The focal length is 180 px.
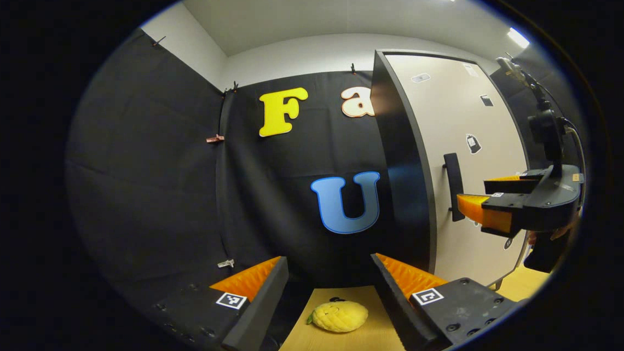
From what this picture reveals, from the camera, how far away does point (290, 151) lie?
87.5cm

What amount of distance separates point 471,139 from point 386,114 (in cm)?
30.1

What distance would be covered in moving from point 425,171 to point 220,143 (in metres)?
0.979

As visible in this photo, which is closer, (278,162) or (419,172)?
(419,172)

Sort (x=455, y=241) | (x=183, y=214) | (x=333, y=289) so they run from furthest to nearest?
(x=333, y=289) → (x=183, y=214) → (x=455, y=241)

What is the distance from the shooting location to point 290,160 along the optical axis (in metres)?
0.865

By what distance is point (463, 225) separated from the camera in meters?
0.266

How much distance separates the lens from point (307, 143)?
873 millimetres

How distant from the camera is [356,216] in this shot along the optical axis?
785mm

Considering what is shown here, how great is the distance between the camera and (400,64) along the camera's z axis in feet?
1.131

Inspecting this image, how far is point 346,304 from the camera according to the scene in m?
0.442

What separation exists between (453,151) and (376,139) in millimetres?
577

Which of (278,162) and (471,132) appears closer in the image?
(471,132)

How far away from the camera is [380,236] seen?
2.477ft

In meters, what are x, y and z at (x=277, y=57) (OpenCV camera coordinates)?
(-0.305, -1.109, 1.122)

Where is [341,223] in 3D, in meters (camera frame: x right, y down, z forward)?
(0.138, 0.258, 0.786)

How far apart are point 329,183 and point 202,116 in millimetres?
810
